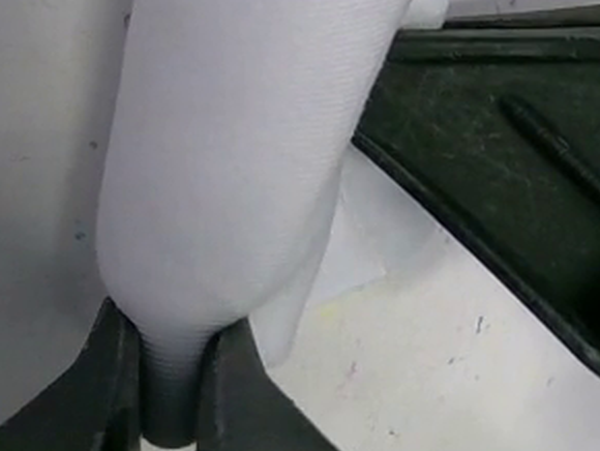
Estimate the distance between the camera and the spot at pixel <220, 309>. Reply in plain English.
Roughly 0.125 metres.
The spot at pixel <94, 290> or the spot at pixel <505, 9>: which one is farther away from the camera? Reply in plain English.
Farther: the spot at pixel <505, 9>
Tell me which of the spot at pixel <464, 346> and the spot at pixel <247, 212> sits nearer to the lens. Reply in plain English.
The spot at pixel <247, 212> is in front.
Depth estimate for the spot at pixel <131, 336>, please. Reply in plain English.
Close to 0.121 metres.
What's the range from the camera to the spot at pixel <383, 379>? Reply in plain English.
Approximately 0.241 metres.
